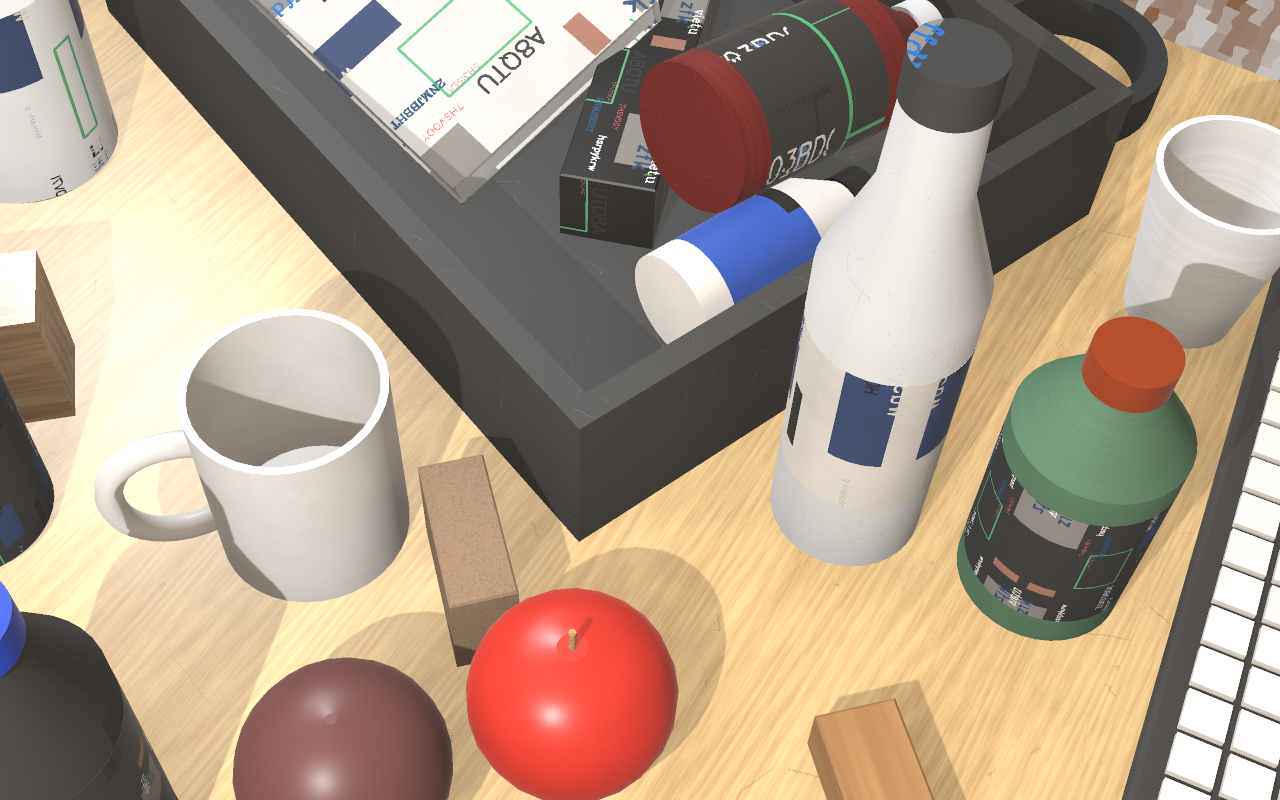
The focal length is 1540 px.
Find which of the cup at 1196,250 and the bottle at 894,311 lies farther from the camera. Farther: the cup
Find which of the surface at 176,667 and the surface at 90,319 lies farther from the camera. Farther: the surface at 90,319
Find which of the surface at 1082,525 and the surface at 373,325 lies farther from the camera. Farther: the surface at 373,325
Find which of the surface at 126,53 and the surface at 33,519 lies farther from the camera. Farther: the surface at 126,53
i need the depth for the surface at 701,278
Use centimeters. Close to 62.2 cm.
Estimate the distance that separates the bottle at 894,311 and the cup at 1196,250. Use centimeters. They're about 20.0 cm apart.
How distant is the surface at 33,519 from the surface at 701,278, in centimeters? 27.5 cm
